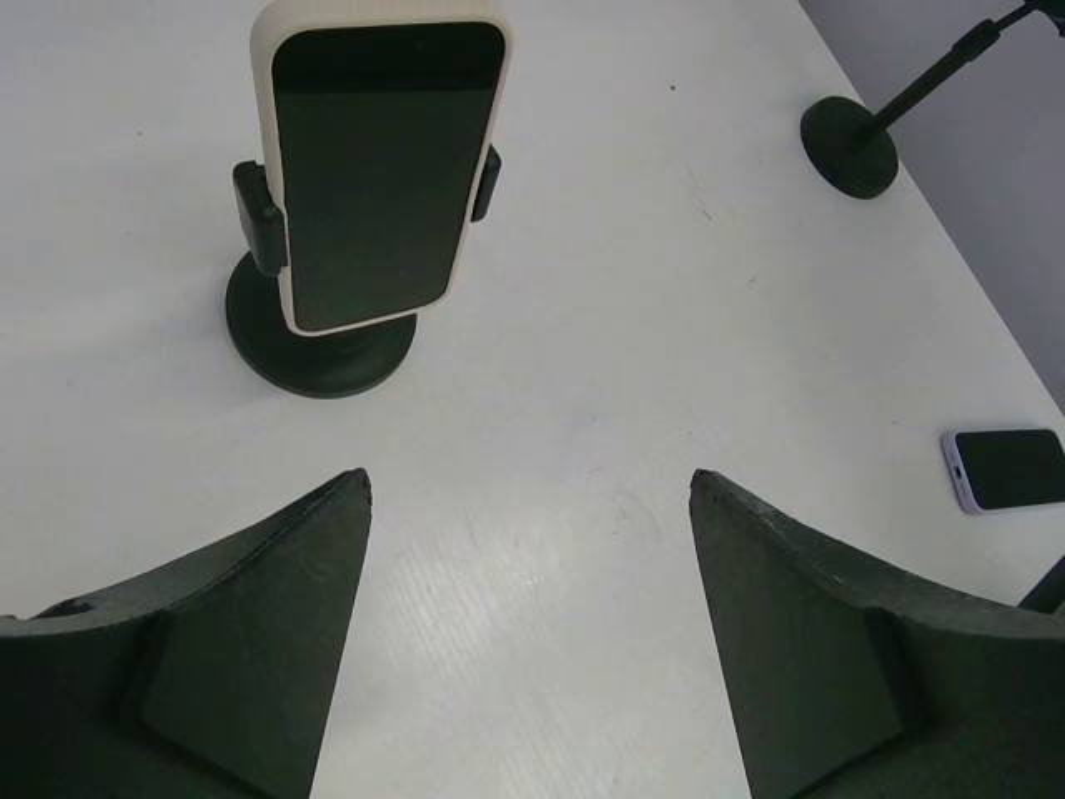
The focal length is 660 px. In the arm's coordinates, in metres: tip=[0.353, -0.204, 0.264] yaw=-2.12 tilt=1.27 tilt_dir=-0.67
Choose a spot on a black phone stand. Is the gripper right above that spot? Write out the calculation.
Black phone stand: pixel (338, 365)
Where the gripper would land: (373, 588)
Error right in the image: about -0.034 m
Error up in the image: about 0.125 m
Image right, in the arm's axes = (cos(yaw), sin(yaw)) = (cos(-2.12), sin(-2.12)) = (-0.522, -0.853)
Image up, in the arm's axes = (-sin(yaw), cos(yaw)) = (0.853, -0.522)
Move = error right * image right + error up * image up = -0.034 * (-0.522, -0.853) + 0.125 * (0.853, -0.522) = (0.124, -0.036) m
New position = tip + move = (0.353, -0.204) + (0.124, -0.036) = (0.477, -0.240) m
Length of the move = sqrt(0.124^2 + (-0.036)^2) = 0.129 m
Lined up (within 0.02 m)? 0.129 >= 0.02, so no
